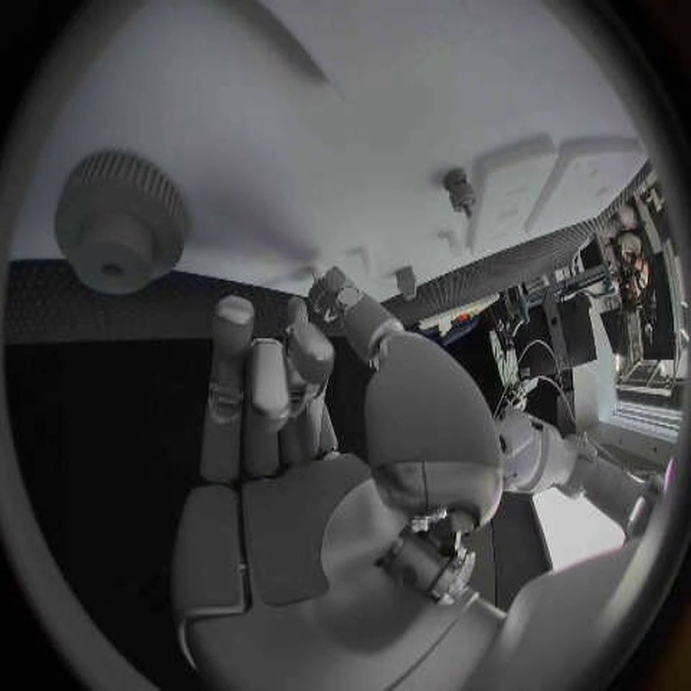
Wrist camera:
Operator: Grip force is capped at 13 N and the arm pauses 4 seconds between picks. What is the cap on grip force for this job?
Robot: The grip force is capped at 13 N.
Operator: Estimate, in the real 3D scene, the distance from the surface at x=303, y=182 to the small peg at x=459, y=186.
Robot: 7.8 cm.
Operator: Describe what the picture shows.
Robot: A grey robot hand reaches towards a pale surface holding a ridged round part and some smaller pieces, with a cluttered workspace and another robotic arm off to the right.
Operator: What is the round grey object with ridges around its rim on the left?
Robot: It looks like a grey toothed gear with a raised hub in its centre.
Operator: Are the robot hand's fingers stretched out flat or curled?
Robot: The fingers are partly curled.
